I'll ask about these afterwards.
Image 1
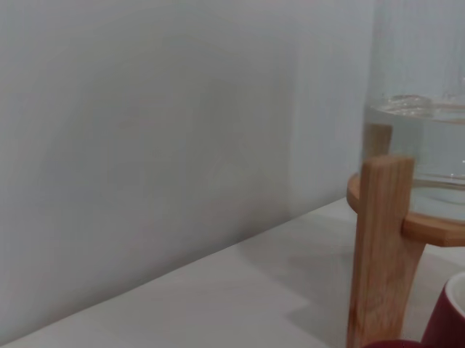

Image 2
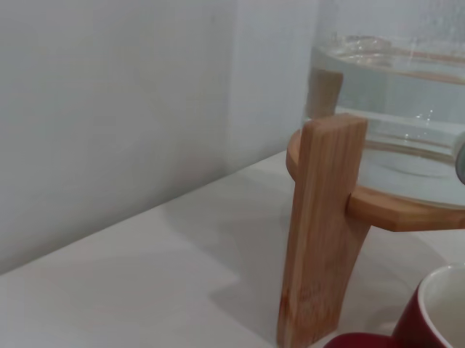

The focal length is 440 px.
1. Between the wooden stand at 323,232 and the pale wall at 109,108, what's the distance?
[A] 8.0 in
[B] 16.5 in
A
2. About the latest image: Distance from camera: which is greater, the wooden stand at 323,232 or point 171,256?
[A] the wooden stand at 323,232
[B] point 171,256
B
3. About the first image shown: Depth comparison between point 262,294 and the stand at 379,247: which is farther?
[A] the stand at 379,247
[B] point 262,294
B
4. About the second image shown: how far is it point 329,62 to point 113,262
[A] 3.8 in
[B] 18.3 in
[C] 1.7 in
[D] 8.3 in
D
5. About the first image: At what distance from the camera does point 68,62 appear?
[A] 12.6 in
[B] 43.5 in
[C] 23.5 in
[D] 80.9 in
A
